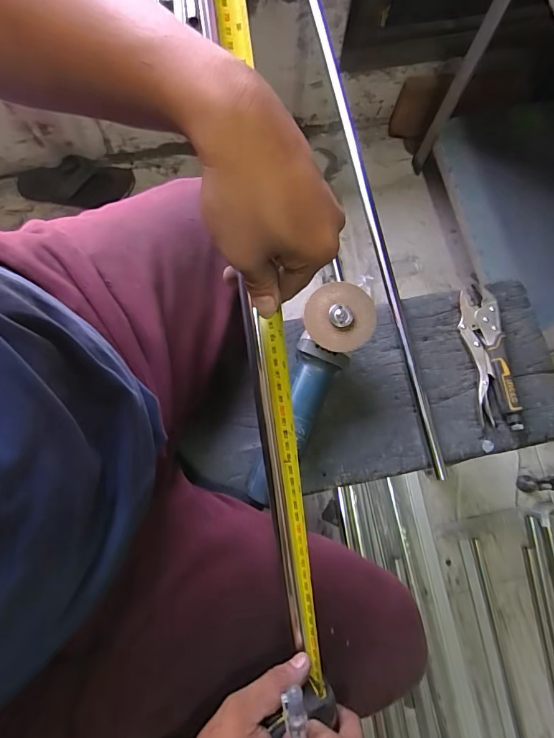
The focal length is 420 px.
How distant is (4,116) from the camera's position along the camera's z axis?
904 millimetres

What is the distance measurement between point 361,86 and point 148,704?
121.6cm

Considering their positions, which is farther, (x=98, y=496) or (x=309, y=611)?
(x=309, y=611)

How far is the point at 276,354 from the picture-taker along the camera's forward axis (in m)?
0.336

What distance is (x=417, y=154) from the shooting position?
1.083m

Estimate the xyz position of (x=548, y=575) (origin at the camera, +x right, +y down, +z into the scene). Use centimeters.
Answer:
(58.7, 44.6, 90.6)

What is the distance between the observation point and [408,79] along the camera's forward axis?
3.297 ft

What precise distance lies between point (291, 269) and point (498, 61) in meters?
1.052

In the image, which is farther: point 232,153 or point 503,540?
point 503,540

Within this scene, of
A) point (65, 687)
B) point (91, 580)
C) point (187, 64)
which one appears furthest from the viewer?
point (65, 687)

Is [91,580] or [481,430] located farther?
[481,430]

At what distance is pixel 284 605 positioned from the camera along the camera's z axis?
1.252 ft

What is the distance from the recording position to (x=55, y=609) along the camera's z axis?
11.37 inches

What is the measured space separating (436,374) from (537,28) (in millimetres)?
901

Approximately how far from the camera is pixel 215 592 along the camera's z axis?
37.8 cm

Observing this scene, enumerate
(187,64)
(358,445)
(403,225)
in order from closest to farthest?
(187,64) → (358,445) → (403,225)

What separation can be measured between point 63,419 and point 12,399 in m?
0.034

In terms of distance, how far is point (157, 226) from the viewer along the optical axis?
51.0 cm

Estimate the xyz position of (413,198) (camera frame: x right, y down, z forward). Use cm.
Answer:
(36.0, -45.1, 110.7)

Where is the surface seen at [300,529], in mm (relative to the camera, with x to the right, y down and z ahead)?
(20, 134, 349)

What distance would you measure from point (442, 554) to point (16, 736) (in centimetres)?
82.3

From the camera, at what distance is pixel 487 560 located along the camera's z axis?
0.913 metres

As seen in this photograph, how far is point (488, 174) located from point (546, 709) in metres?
1.170
